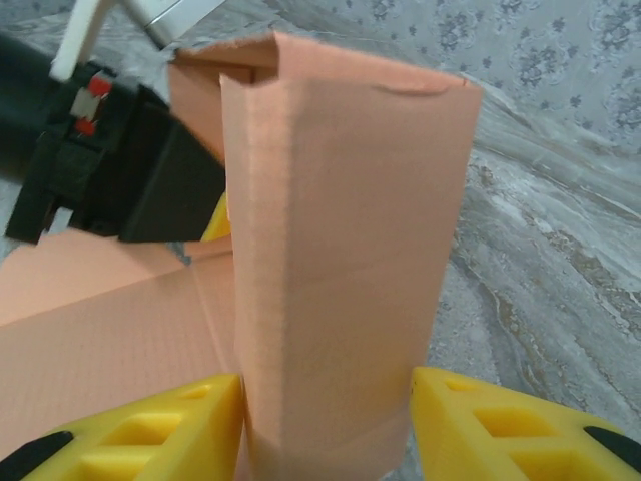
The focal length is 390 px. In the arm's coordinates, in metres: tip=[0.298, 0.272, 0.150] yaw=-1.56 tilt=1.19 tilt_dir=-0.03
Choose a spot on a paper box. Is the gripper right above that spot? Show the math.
Paper box: at (344, 145)
Spot straight below the gripper: (326, 389)
Error right in the image ≈ -0.002 m
Error up in the image ≈ 0.017 m
Image right, in the arm's axes = (cos(yaw), sin(yaw)) = (cos(-1.56), sin(-1.56)) = (0.011, -1.000)
Image up, in the arm's axes = (-sin(yaw), cos(yaw)) = (1.000, 0.011)
Move = error right · image right + error up · image up = -0.002 · (0.011, -1.000) + 0.017 · (1.000, 0.011) = (0.017, 0.002) m
Target = tip + move = (0.298, 0.272) + (0.017, 0.002) = (0.315, 0.274) m
Length of the move = √(0.017² + 0.002²) = 0.017 m
Lined up (within 0.02 m)? 0.017 < 0.02, so yes
